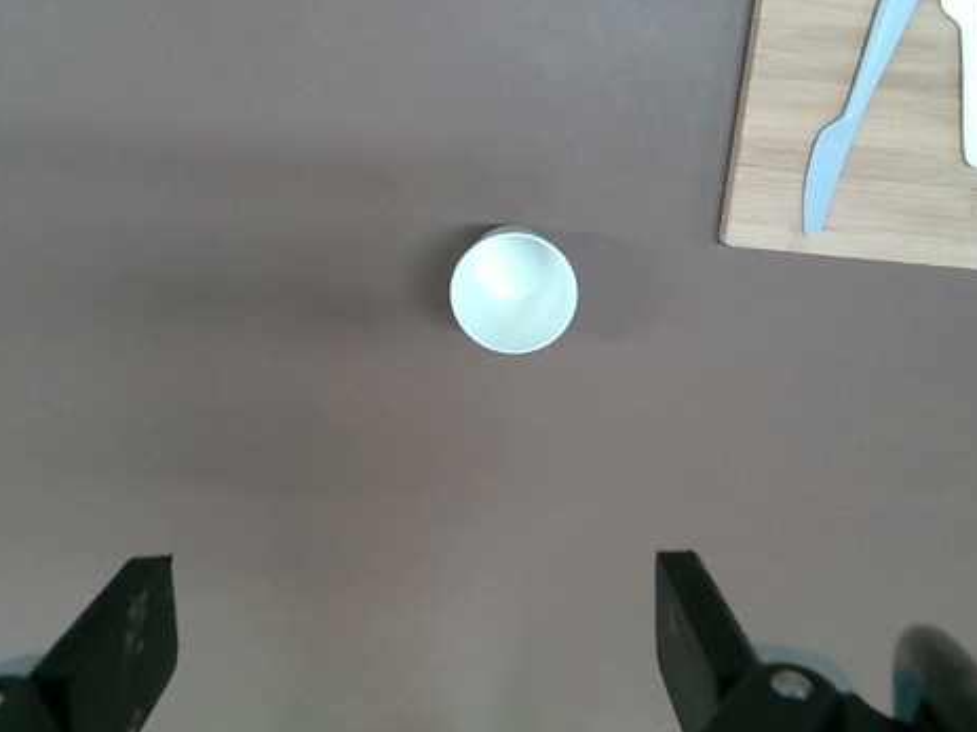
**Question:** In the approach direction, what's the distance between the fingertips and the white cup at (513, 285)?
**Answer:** Roughly 394 mm.

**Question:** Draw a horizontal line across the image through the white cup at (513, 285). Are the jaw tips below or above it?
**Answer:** In the image, the jaw tips are below the white cup at (513, 285).

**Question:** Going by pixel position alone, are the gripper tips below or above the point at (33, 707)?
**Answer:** In the 2D image, the gripper tips are above the point at (33, 707).

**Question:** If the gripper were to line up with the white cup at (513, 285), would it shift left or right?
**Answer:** My answer: right.

